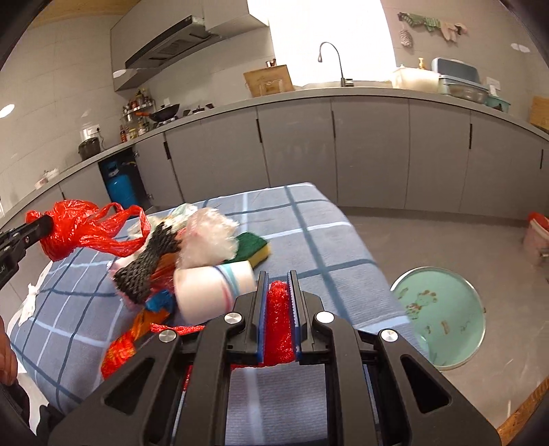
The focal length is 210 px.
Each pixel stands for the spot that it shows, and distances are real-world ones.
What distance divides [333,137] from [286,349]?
1.141 m

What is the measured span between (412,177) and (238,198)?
100.7cm

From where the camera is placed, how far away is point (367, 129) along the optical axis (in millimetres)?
957

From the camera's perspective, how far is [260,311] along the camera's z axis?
0.086m

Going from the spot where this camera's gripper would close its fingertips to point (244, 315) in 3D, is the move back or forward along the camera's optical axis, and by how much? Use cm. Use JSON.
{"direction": "back", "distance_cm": 4.6}

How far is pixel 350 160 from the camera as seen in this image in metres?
1.086

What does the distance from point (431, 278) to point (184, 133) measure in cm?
159.2

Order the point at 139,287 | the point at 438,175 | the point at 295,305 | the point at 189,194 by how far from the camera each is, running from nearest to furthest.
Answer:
the point at 295,305 → the point at 139,287 → the point at 438,175 → the point at 189,194

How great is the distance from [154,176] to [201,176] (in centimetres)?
56.0

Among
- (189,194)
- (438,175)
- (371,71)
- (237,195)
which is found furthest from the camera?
(189,194)

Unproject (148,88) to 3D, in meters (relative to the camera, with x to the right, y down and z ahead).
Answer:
(-1.475, -1.596, 1.756)

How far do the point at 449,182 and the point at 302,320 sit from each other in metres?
1.334

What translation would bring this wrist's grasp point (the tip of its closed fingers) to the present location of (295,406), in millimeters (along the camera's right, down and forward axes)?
(16, 118, 2)

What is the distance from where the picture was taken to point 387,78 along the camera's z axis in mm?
1124

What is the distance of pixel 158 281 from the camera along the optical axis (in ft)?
0.830

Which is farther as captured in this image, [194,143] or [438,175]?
[194,143]

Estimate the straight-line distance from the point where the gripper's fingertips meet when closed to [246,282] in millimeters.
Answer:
101

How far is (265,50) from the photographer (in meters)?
1.290

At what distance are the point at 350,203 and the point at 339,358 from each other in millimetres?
1263

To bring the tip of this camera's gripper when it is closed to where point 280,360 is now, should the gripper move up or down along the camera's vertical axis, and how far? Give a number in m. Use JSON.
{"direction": "down", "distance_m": 0.027}

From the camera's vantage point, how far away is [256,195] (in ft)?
1.717

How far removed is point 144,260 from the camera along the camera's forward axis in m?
0.232

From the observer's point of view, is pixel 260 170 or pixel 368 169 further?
pixel 260 170

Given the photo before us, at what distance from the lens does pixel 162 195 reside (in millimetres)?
1742

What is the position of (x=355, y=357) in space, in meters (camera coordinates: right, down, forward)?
(0.026, 0.042, 0.055)

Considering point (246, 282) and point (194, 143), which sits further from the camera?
point (194, 143)

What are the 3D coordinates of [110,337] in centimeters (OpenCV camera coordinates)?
(-23.3, 15.9, 20.0)
